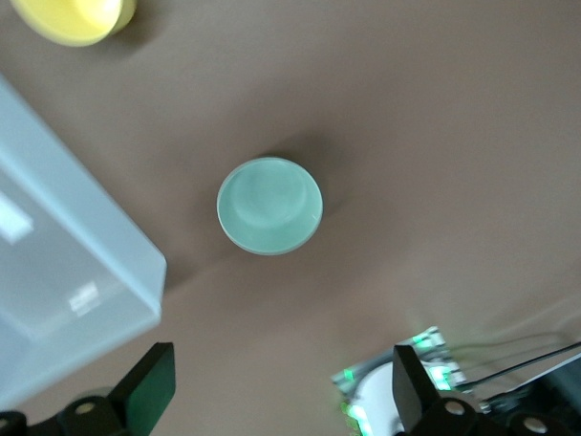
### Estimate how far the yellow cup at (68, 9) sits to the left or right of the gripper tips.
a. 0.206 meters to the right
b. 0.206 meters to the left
b

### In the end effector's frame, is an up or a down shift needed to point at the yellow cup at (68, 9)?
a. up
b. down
a

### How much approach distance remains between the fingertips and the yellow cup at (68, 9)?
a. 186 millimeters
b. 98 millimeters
a

